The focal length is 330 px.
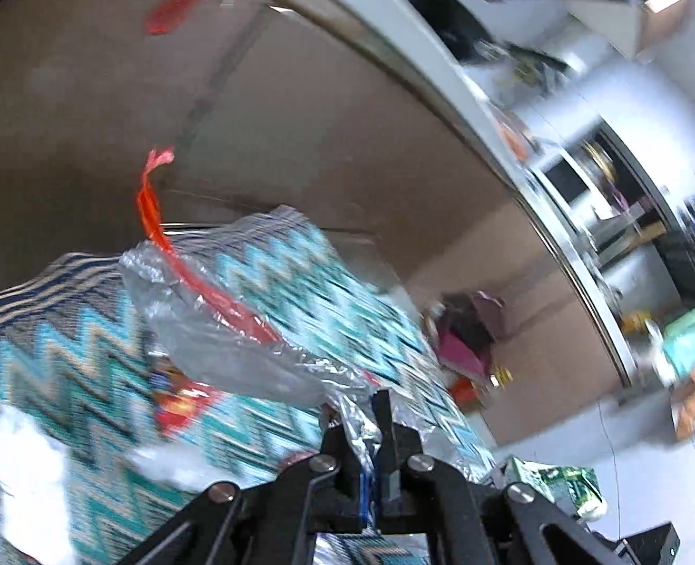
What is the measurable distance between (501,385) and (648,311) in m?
1.04

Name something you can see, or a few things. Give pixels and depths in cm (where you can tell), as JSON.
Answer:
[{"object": "green packet", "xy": [556, 485]}, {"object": "magenta box", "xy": [460, 348], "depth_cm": 101.9}, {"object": "red tear strip", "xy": [211, 293]}, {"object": "red snack wrapper", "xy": [182, 401], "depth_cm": 23.1}, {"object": "white tissue", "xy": [28, 485]}, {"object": "zigzag rug", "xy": [61, 358]}]

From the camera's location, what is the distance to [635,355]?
1005mm

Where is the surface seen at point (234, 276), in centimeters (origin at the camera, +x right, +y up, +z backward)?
(-13.1, 0.9, -36.0)

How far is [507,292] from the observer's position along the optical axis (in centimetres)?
116.7

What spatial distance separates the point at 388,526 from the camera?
0.06m

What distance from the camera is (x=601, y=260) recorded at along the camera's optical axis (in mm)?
1238

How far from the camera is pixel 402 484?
7.2 cm

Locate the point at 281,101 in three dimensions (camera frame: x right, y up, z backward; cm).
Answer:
(-7.7, 20.2, -31.7)

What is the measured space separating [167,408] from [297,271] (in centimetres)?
26.2

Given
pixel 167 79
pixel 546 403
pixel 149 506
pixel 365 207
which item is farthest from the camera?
pixel 546 403

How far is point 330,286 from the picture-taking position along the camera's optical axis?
46.3 centimetres

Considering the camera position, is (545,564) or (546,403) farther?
(546,403)

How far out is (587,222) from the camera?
1.30 m

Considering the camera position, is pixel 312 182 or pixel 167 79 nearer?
pixel 167 79

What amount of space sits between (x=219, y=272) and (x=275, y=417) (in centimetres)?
17.0

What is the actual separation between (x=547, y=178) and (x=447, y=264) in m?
0.83

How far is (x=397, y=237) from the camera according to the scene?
0.92 metres
